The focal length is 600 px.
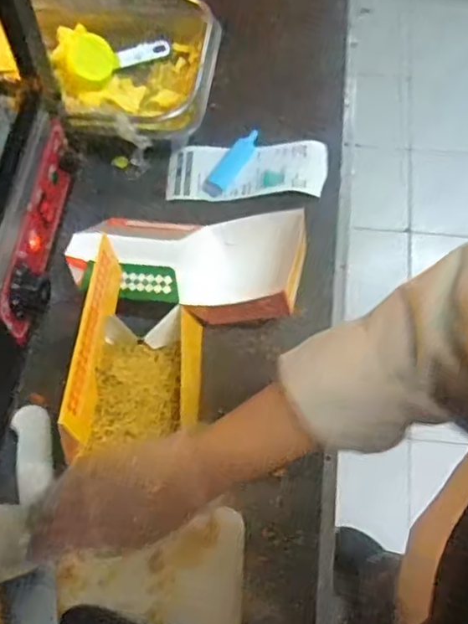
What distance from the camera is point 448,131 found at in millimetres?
1837

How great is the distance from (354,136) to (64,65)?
116.6cm

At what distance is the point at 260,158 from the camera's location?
0.739 m

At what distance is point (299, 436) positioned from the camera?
15.60 inches

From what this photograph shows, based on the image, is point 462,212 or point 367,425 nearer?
point 367,425

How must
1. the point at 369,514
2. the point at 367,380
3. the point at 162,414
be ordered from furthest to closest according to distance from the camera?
the point at 369,514, the point at 162,414, the point at 367,380

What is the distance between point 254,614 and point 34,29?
1.823 ft

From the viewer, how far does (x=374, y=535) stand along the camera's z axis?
1176mm

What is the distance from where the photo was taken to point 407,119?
186.8 cm

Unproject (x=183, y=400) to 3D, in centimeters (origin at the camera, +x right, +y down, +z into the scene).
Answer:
(-4.8, 8.9, 57.6)

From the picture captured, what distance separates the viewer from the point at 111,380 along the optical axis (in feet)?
1.822

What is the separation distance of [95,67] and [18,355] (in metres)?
0.393

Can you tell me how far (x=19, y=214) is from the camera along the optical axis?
60.8 cm

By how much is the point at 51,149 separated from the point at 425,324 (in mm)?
454

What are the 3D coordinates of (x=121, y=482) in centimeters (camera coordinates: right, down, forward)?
(-7.7, 11.8, 39.9)

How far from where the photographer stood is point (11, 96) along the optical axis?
624mm

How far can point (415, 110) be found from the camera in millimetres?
1888

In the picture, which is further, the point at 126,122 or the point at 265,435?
the point at 126,122

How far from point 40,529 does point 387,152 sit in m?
1.618

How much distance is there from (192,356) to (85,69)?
42.6 cm

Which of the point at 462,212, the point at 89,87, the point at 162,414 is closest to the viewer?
the point at 162,414

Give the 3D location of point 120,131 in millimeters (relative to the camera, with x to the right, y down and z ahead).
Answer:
(-125, -194, 706)
